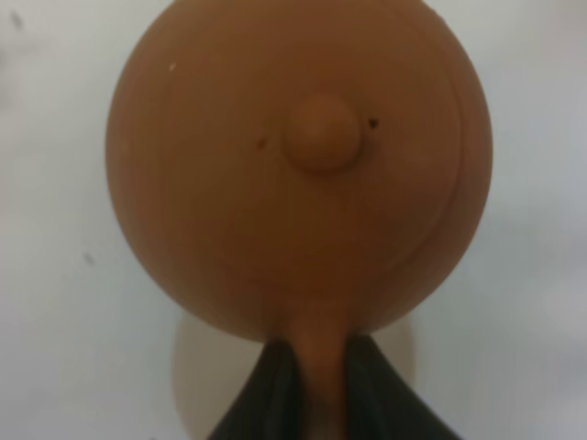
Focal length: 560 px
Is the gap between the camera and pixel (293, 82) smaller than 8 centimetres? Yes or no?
no
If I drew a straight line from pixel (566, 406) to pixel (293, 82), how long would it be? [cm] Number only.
22.9
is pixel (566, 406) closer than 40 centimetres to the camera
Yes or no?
yes
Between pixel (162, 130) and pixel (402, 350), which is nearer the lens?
pixel (162, 130)
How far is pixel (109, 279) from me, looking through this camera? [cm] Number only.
24.5
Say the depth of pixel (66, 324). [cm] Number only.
24.0
